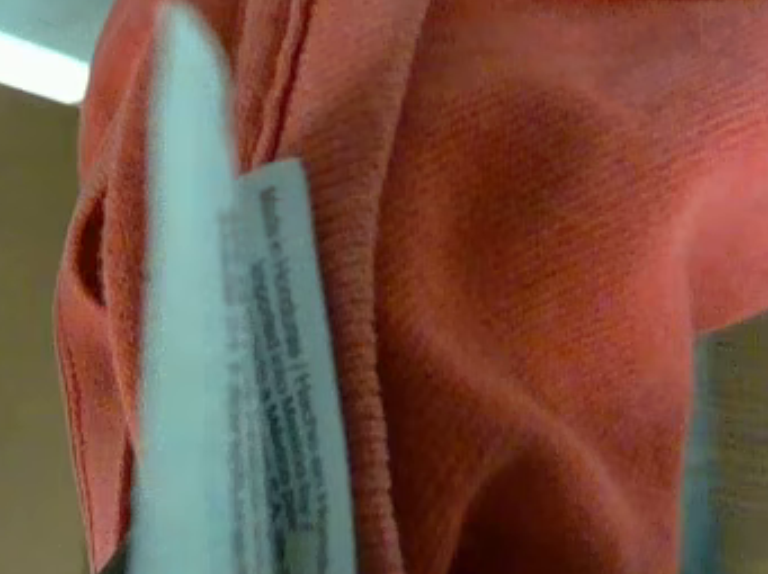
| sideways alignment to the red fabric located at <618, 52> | 4.6 cm right |
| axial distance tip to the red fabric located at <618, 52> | 3.7 cm |
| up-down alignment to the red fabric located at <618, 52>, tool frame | 4.5 cm up |
